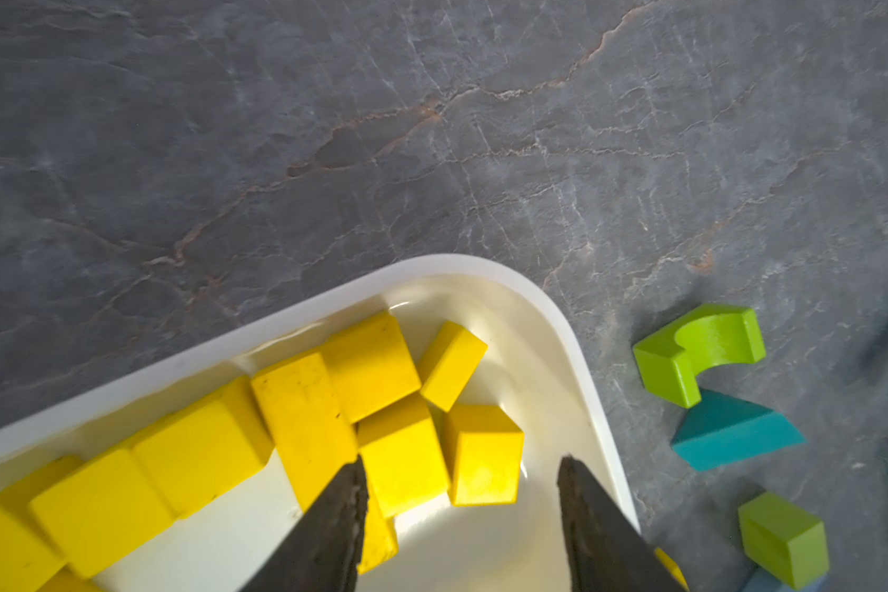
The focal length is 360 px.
If the robot pushed the chunky yellow block @ (400, 446) sideways toward the green arch block @ (709, 338), would it push to the left or right, as seen by the camera? right
Which of the green arch block @ (709, 338) or the small cube @ (449, 362) would a right-to-left scan of the image pass over second? the small cube
